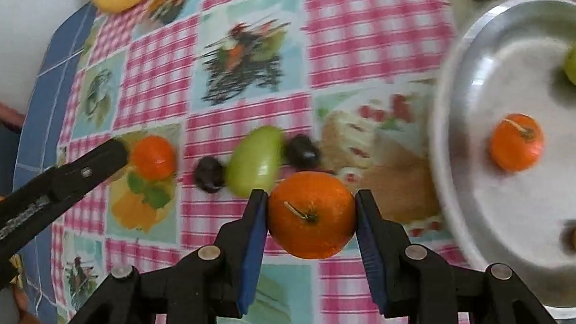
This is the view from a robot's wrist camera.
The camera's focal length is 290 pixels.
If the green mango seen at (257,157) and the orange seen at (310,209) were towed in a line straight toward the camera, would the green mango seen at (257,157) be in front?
no
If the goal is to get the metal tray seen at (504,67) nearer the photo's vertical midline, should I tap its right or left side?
right
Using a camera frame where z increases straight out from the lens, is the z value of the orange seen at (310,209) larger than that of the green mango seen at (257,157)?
no
